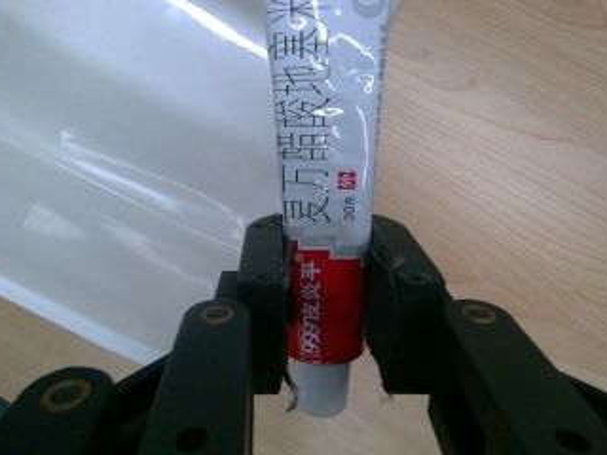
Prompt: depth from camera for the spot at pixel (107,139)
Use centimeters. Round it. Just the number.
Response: 26

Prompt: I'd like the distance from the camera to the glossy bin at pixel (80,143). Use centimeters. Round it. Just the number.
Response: 26

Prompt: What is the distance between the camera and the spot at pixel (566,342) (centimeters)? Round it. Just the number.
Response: 27

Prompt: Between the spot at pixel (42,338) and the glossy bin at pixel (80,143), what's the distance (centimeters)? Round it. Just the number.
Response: 14

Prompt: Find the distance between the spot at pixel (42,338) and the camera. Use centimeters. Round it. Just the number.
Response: 28

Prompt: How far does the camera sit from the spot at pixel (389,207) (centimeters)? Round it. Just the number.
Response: 26

